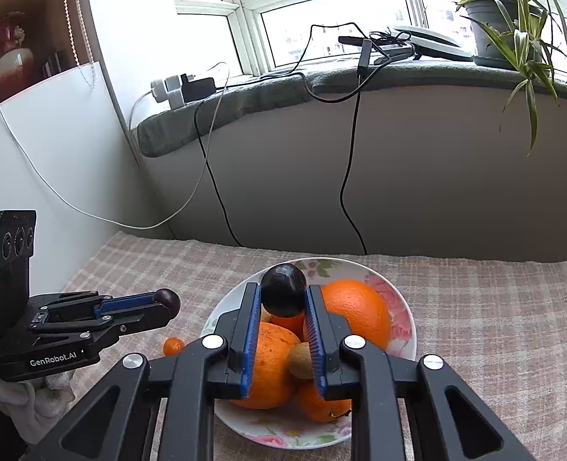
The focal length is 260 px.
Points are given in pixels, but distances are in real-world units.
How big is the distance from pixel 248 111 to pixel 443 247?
38.1cm

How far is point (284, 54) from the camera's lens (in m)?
0.981

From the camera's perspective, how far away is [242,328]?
0.284 feet

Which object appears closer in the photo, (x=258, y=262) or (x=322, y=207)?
(x=258, y=262)

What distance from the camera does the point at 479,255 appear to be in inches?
14.07

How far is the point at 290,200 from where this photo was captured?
43.3cm

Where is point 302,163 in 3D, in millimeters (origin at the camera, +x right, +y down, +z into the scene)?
(29, -101, 387)

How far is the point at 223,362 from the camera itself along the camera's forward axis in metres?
0.074

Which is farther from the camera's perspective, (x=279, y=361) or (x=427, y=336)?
(x=427, y=336)

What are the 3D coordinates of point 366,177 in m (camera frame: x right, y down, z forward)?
(0.120, -0.077, 0.362)

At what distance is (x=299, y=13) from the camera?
828 millimetres

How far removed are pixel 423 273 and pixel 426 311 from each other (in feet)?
0.158

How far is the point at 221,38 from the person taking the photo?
2.775ft

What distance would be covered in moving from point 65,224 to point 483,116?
0.736 m

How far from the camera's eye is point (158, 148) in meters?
0.490

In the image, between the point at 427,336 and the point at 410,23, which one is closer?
the point at 427,336

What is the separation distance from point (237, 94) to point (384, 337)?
375mm
